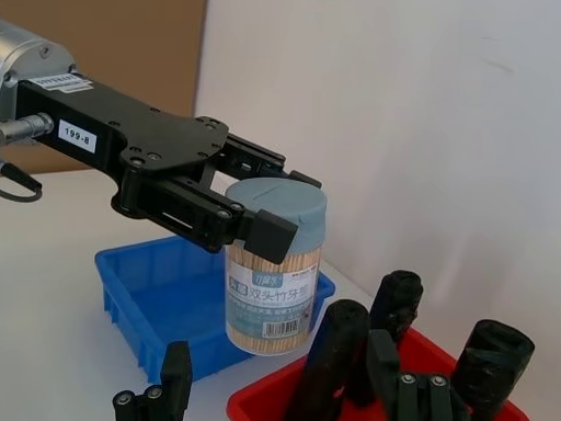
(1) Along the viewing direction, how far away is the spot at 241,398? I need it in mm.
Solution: Around 358 millimetres
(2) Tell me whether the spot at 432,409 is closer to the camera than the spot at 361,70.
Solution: Yep
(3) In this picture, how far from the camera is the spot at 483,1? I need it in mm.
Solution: Around 468 millimetres
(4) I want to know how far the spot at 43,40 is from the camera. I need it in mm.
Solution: Around 209 millimetres
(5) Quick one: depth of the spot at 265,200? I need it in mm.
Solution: Around 199 millimetres
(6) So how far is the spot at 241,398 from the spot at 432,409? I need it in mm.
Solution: Around 260 millimetres
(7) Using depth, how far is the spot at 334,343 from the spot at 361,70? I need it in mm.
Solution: Around 402 millimetres
